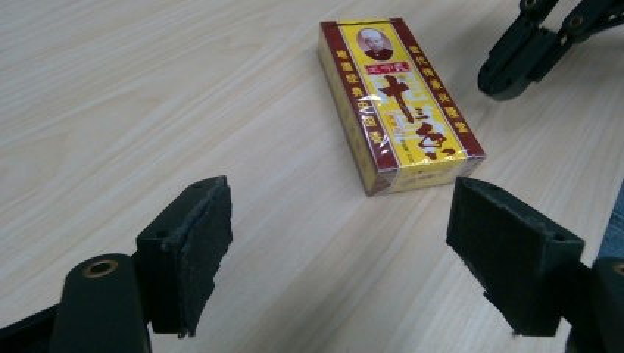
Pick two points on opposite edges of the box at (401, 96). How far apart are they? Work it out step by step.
True size ~ 6.4 cm
Edges: (340, 118), (442, 82)
Size in the image = sqrt((442 - 340)**2 + (118 - 82)**2) = 108 px
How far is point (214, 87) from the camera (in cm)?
20.3
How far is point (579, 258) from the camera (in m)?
0.065
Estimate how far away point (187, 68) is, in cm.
21.0
